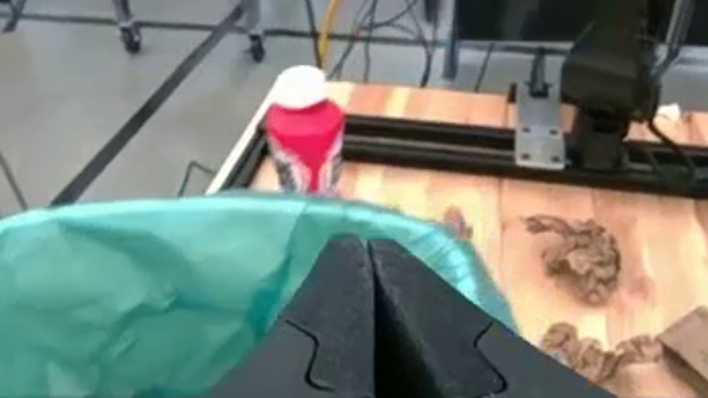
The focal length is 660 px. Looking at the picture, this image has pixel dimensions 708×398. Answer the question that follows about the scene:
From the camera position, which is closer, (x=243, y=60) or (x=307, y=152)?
(x=307, y=152)

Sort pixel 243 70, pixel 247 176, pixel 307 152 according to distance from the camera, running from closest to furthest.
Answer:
pixel 307 152 < pixel 247 176 < pixel 243 70

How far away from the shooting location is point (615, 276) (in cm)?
61.2

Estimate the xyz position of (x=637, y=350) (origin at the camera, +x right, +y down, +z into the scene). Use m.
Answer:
(0.221, 0.117, 0.538)

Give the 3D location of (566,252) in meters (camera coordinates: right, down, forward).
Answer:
(0.199, 0.049, 0.640)

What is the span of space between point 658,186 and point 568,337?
24.0 centimetres

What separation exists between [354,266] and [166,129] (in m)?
2.32

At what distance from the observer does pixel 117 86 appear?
2578 millimetres

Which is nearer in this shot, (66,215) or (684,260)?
(66,215)

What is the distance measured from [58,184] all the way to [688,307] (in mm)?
1927

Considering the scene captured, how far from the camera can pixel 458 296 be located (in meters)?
0.08

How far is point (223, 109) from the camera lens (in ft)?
7.94

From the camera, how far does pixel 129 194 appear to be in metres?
2.01

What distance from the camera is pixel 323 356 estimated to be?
2.62 inches

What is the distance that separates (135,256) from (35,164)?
2162 mm

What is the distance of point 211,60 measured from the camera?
2757mm

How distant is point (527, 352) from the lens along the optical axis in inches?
2.73

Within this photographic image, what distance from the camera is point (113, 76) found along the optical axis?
2.64 metres

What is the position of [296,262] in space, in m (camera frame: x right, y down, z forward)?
(-0.021, 0.022, 0.240)

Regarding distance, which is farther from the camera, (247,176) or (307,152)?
(247,176)

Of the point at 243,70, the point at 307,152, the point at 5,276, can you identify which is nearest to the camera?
the point at 5,276

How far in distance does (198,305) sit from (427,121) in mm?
623

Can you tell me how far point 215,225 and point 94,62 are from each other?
2797mm
